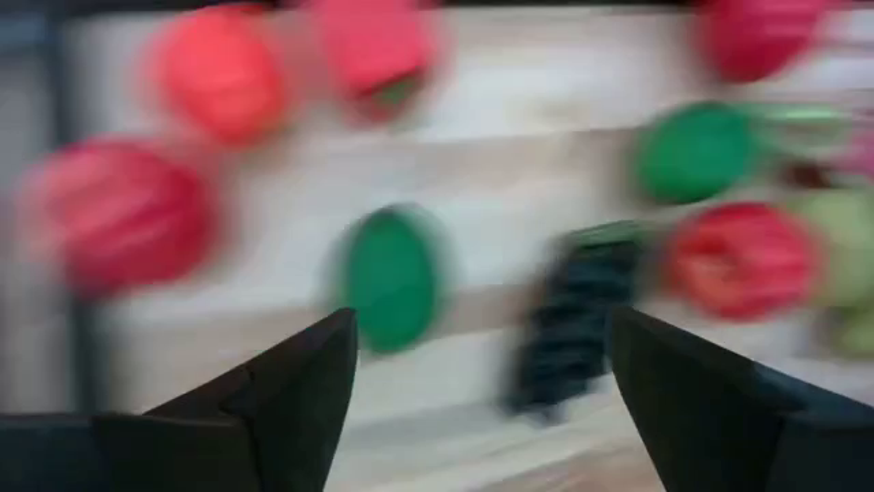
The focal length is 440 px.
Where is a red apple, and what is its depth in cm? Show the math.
Pixel: (742, 254)
Edge pixels: (720, 205), (762, 316)
Apparent size = √((762 - 720)² + (316 - 205)²) = 119 px
True size ≈ 7.5 cm
Depth = focal length × true size / apparent size = 440 × 7.5 / 119 = 27.7 cm
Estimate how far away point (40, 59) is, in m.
0.259
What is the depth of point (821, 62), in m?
0.359
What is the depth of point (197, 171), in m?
0.219
